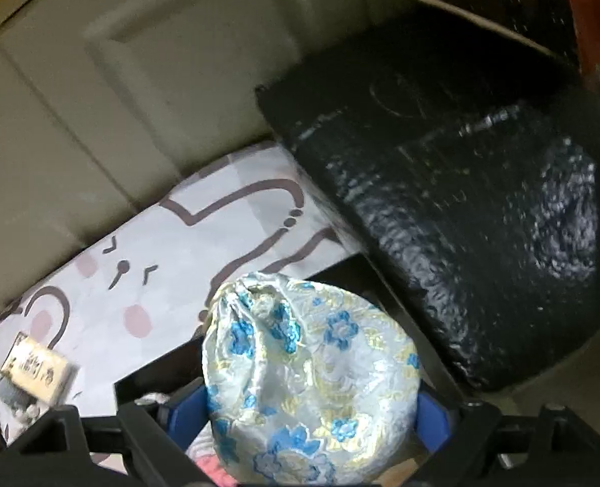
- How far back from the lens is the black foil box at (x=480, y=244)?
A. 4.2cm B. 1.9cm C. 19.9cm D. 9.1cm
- C. 19.9cm
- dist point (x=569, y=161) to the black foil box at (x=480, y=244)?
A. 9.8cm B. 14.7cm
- A. 9.8cm
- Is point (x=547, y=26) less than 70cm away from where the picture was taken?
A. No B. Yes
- B. Yes
